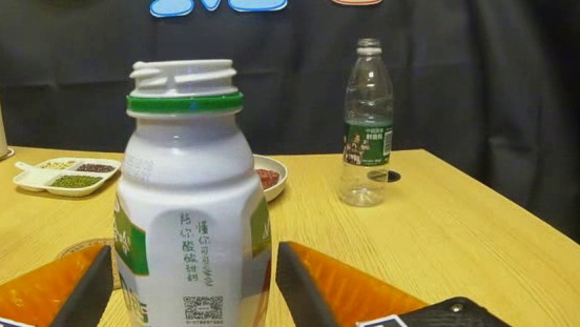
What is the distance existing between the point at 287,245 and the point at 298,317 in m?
0.04

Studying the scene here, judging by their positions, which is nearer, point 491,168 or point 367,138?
point 367,138

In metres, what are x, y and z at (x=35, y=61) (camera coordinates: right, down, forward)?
(-0.674, -0.302, 0.700)

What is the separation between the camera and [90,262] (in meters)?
0.12

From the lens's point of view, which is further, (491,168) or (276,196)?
(491,168)

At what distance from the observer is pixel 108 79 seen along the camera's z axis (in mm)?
749

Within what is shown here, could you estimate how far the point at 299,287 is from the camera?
0.412 feet

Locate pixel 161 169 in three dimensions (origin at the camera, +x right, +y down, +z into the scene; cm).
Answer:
(-3.7, 0.3, 9.6)

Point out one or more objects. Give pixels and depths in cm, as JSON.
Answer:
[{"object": "table", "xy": [464, 238], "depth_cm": 31.8}, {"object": "bottle", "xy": [194, 227], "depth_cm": 9.7}]

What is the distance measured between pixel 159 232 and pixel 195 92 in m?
0.05

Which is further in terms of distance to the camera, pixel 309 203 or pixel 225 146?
pixel 309 203

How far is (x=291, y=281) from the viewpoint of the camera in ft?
0.45

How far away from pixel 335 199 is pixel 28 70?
86.4 centimetres

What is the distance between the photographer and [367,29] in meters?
0.81

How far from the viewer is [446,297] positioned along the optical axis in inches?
8.88

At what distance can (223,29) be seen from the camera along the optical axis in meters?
0.76

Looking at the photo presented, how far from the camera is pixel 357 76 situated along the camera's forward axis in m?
0.39

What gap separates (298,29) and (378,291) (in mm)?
794
